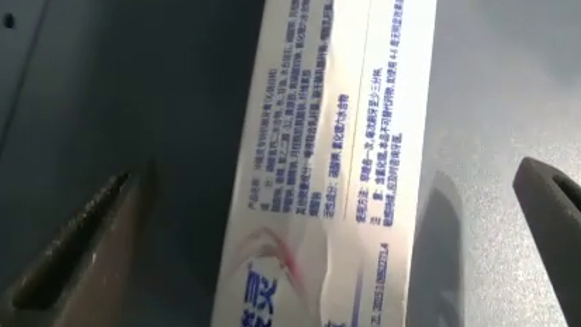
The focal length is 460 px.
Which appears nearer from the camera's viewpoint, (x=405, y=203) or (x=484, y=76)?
(x=405, y=203)

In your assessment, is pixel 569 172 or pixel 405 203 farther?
pixel 569 172

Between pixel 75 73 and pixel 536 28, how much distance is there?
0.523 feet

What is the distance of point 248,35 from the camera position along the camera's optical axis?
16.6 cm

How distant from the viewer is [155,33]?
0.169 metres

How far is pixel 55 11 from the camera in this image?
0.571 feet

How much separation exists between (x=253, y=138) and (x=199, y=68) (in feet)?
0.254

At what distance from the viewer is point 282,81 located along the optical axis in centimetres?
9.8

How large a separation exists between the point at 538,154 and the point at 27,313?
0.470 feet

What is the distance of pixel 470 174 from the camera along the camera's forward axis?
0.145 m

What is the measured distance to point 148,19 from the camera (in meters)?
0.170

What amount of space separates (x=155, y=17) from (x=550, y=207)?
0.465 ft

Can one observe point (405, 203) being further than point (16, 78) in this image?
No

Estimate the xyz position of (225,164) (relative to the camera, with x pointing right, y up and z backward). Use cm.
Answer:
(-2.2, -0.1, -15.5)

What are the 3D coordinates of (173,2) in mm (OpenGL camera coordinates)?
(-42, 58, -171)

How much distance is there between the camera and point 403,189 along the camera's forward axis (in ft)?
0.303

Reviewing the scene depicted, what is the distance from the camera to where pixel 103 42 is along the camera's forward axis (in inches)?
6.68

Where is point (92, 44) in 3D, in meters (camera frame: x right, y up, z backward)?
(-0.071, 0.042, -0.170)

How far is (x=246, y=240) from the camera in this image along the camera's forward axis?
0.091 m

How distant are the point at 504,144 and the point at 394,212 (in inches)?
2.93

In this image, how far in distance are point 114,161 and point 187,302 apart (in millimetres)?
55
